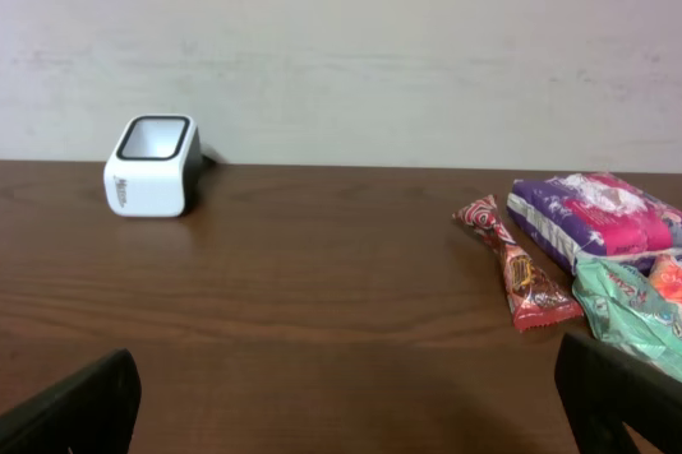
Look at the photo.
camera to the red packet at (540, 304) distance pls
Answer: The red packet at (540, 304) sits about 334 mm away.
how far ahead along the gripper direction is the teal pack at (635, 319)
Answer: Approx. 171 mm.
Which side of the fingers is the red packet at (540, 304) on, and how far over?
Answer: Roughly 164 mm right.
To get my fingers lined up with the teal pack at (635, 319), which way and how far do I move sideways?
Answer: Looks like 213 mm right.
